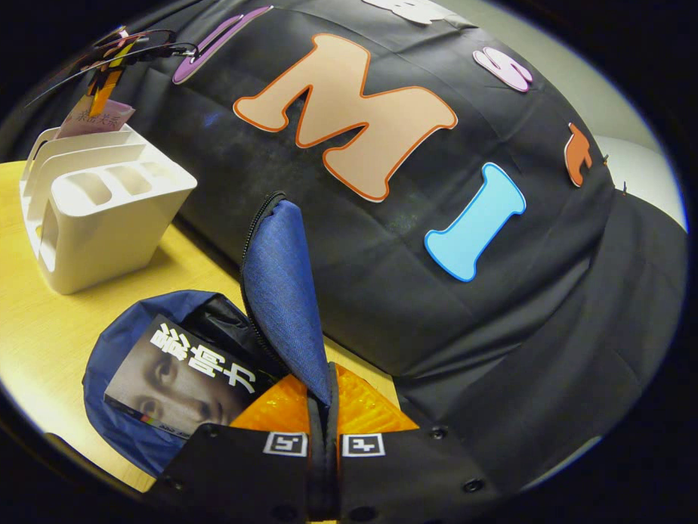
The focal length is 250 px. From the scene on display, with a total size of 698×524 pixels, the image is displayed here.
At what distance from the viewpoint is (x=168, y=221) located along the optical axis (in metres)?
0.303

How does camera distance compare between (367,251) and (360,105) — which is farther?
(367,251)

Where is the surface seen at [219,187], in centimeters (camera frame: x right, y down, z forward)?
(-26.6, -17.7, 43.1)

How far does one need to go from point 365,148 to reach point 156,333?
44.7cm

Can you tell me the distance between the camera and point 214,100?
344 mm

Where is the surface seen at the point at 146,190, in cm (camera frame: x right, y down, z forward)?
(-26.4, -10.9, 22.5)

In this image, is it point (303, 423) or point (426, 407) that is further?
point (426, 407)

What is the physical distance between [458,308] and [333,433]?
54.2cm

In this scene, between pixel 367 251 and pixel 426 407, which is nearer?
pixel 367 251

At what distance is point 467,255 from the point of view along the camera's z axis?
0.482 m

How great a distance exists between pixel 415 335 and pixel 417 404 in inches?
13.62

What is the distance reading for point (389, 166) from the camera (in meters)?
0.414

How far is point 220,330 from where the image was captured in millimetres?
259

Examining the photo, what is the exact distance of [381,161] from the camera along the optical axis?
41.0 cm

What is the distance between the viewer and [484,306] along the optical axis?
0.534 m

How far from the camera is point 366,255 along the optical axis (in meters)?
0.485

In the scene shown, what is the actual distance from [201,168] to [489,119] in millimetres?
629

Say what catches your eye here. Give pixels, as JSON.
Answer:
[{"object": "printed cover", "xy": [180, 379]}, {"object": "shelf", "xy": [100, 205]}, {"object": "pink book", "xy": [99, 122]}, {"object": "schoolbag", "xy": [105, 373]}]
